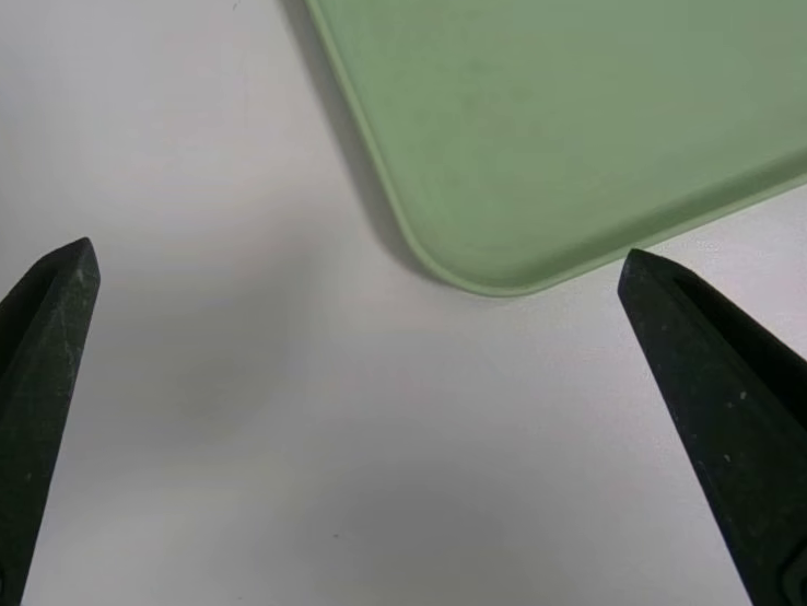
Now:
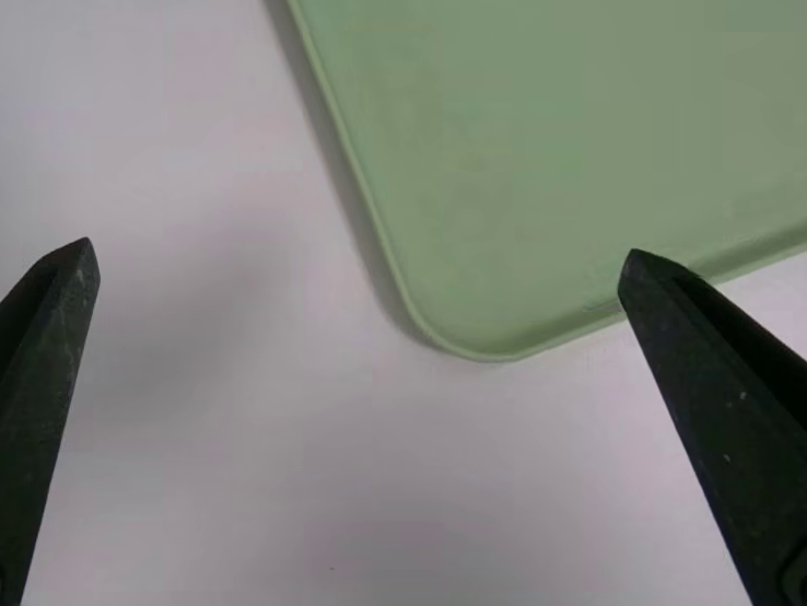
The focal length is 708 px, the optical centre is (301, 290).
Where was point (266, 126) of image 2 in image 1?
[242, 37]
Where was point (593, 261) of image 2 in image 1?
[614, 182]
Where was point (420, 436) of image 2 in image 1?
[422, 380]
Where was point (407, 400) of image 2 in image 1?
[407, 341]
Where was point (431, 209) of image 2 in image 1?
[431, 127]
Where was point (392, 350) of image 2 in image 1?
[389, 287]
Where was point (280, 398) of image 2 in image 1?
[267, 342]
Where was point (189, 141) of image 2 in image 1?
[156, 57]
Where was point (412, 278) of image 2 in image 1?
[411, 205]
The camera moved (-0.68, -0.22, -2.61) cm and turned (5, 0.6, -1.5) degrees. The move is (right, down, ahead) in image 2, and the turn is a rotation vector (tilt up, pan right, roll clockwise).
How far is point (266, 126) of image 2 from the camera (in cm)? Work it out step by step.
In image 1: (242, 37)
Lens distortion: small
With the camera's turn undone = (242, 37) rotated by (-5, -0.6, 1.5) degrees = (242, 103)
Parallax in x = 242 - 266 = -24 px
Pixels from centre = 242 - 301 = -59 px
Depth = (focal length * move right - pixels from centre * move ahead) / parallax = (708 * (-0.68) - (-59) * (-2.61)) / (-24) = (-481.44 - 153.99) / (-24) = -635.43 / (-24) = 26.5 cm
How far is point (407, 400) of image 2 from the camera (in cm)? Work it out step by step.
In image 1: (407, 341)
Lens distortion: small
With the camera's turn undone = (407, 341) rotated by (-5, -0.6, 1.5) degrees = (398, 406)
Parallax in x = 398 - 407 = -9 px, too small to triangulate
Depth by eye: about 26.1 cm
